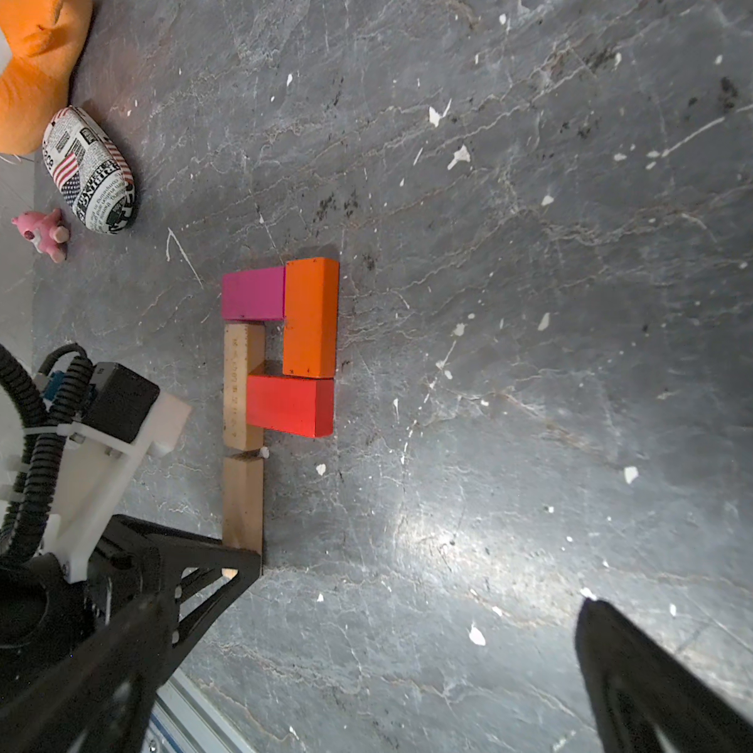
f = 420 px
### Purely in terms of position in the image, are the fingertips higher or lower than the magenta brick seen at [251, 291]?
lower

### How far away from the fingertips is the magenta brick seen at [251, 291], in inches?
8.1 inches

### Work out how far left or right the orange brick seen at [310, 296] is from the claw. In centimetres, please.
left by 3.9 centimetres

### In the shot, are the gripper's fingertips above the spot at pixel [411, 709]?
yes

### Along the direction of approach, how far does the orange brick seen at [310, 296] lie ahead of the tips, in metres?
0.159 metres

